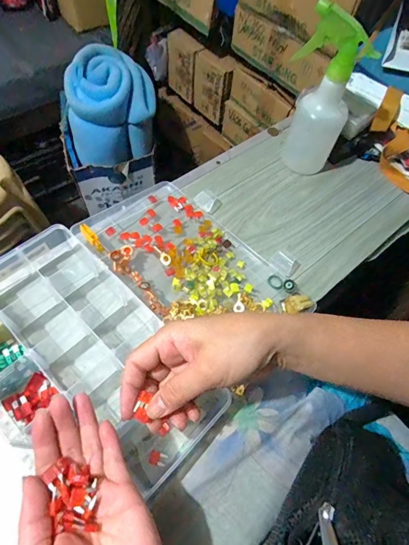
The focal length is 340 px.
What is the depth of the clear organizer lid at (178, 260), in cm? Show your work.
Edges: (73, 228), (315, 305)
Actual size ≈ 31.5 cm
Apparent size = √((315 - 73)² + (305 - 228)²) = 254 px
Depth = focal length × actual size / apparent size = 340 × 31.5 / 254 = 42.2 cm
